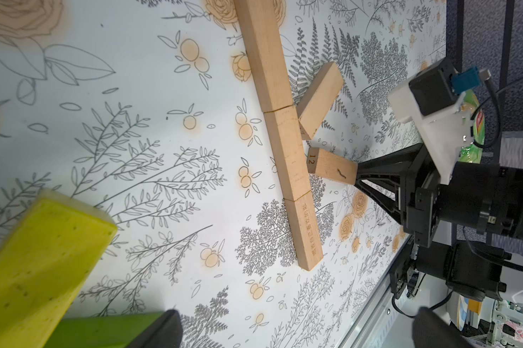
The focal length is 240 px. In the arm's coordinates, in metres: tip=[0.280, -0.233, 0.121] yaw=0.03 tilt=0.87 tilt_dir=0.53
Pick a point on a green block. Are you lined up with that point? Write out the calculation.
Green block: at (86, 341)
Spot straight below the gripper: (188, 253)
Offset right in the picture ≈ -0.058 m
Offset up in the picture ≈ -0.020 m
Picture right, in the arm's axes = (cos(yaw), sin(yaw)) = (cos(0.03), sin(0.03)) = (1.000, 0.030)
Picture up, in the arm's axes = (-sin(yaw), cos(yaw)) = (-0.030, 1.000)
Move = offset right × picture right + offset up × picture up = -0.058 × (1.000, 0.030) + (-0.020) × (-0.030, 1.000) = (-0.057, -0.022) m
Target = tip + move = (0.280, -0.233) + (-0.057, -0.022) = (0.223, -0.255) m
Distance to move = √((-0.057)² + (-0.022)²) = 0.061 m
Lined up (within 0.02 m)? 0.061 ≥ 0.02, so no
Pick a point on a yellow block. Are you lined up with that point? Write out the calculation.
Yellow block: at (43, 282)
Spot straight below the gripper: (188, 253)
Offset right in the picture ≈ -0.069 m
Offset up in the picture ≈ 0.014 m (measured in the arm's xy plane; from this camera angle, the point appears below the landing spot)
Picture right, in the arm's axes = (cos(yaw), sin(yaw)) = (cos(0.03), sin(0.03)) = (1.000, 0.030)
Picture up, in the arm's axes = (-sin(yaw), cos(yaw)) = (-0.030, 1.000)
Move = offset right × picture right + offset up × picture up = -0.069 × (1.000, 0.030) + 0.014 × (-0.030, 1.000) = (-0.069, 0.012) m
Target = tip + move = (0.280, -0.233) + (-0.069, 0.012) = (0.211, -0.221) m
Distance to move = √((-0.069)² + 0.012²) = 0.070 m
Lined up (within 0.02 m)? 0.070 ≥ 0.02, so no
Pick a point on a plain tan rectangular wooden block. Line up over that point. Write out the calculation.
Plain tan rectangular wooden block: at (253, 3)
Spot straight below the gripper: (188, 253)
Offset right in the picture ≈ 0.040 m
Offset up in the picture ≈ 0.160 m
Picture right, in the arm's axes = (cos(yaw), sin(yaw)) = (cos(0.03), sin(0.03)) = (1.000, 0.030)
Picture up, in the arm's axes = (-sin(yaw), cos(yaw)) = (-0.030, 1.000)
Move = offset right × picture right + offset up × picture up = 0.040 × (1.000, 0.030) + 0.160 × (-0.030, 1.000) = (0.035, 0.161) m
Target = tip + move = (0.280, -0.233) + (0.035, 0.161) = (0.315, -0.072) m
Distance to move = √(0.035² + 0.161²) = 0.165 m
Lined up before the move (within 0.02 m)? 0.165 ≥ 0.02, so no
